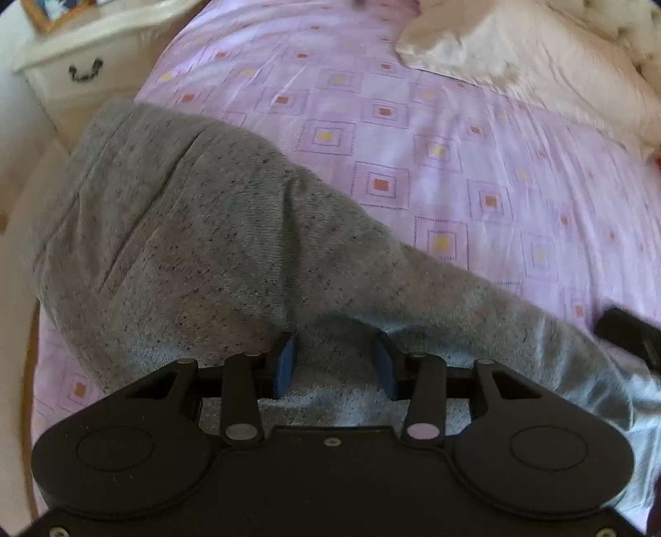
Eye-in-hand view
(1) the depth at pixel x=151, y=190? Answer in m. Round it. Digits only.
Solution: 0.15
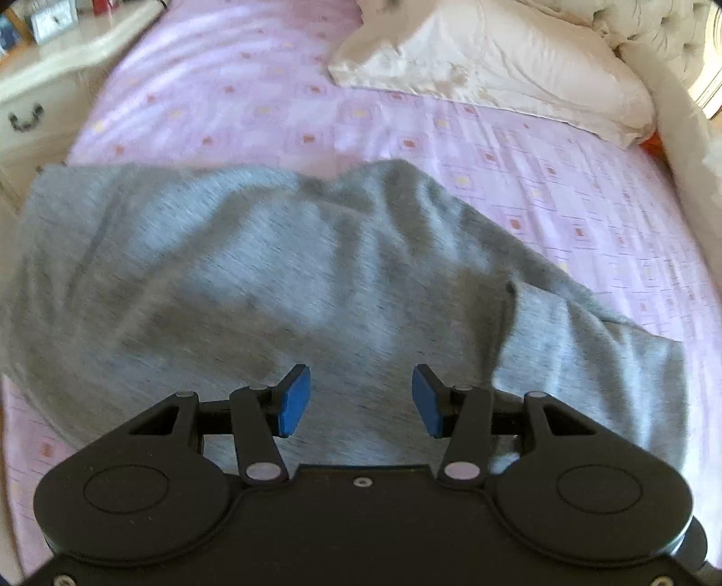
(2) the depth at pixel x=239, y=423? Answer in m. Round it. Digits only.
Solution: 0.08
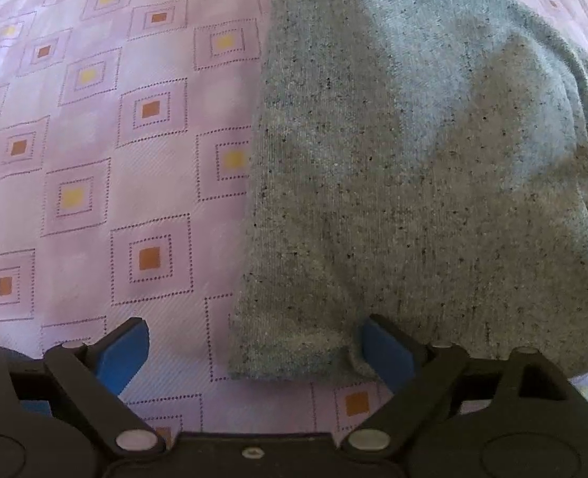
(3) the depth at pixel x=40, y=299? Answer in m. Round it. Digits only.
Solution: 0.15
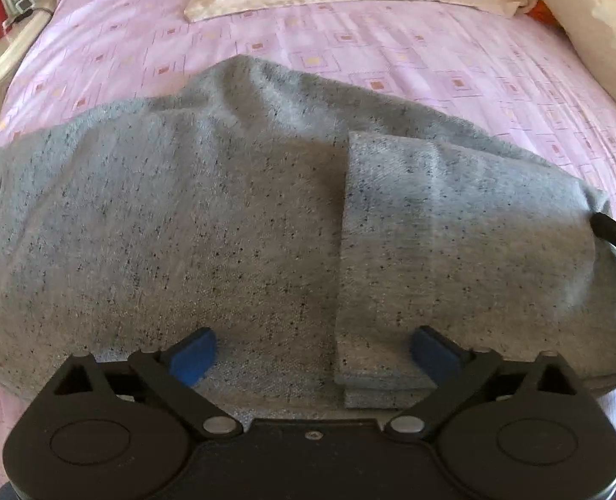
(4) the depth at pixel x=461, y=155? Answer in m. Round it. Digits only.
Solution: 0.16
